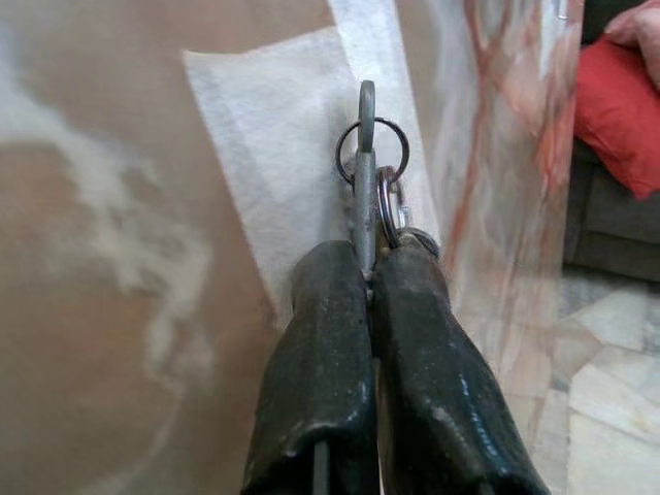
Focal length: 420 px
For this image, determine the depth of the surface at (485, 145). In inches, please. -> The camera is 8.8 inches from the surface at (485, 145).
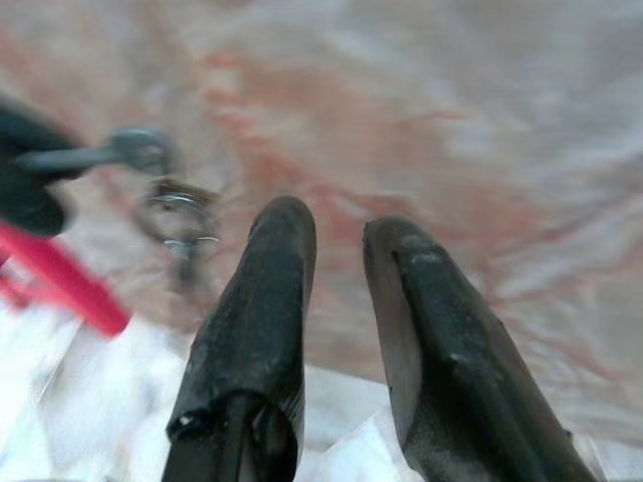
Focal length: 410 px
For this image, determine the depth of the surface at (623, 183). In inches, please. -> The camera is 7.9 inches from the surface at (623, 183).
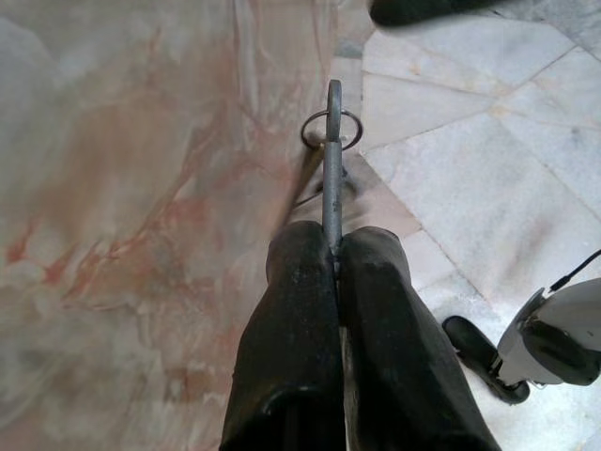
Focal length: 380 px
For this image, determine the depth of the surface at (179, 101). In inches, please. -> The camera is 10.1 inches from the surface at (179, 101).
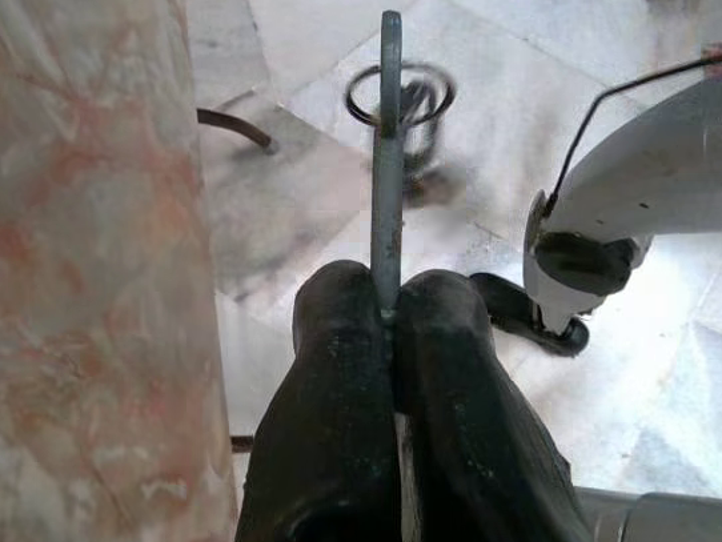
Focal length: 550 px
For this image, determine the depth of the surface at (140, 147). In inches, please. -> The camera is 18.5 inches from the surface at (140, 147).
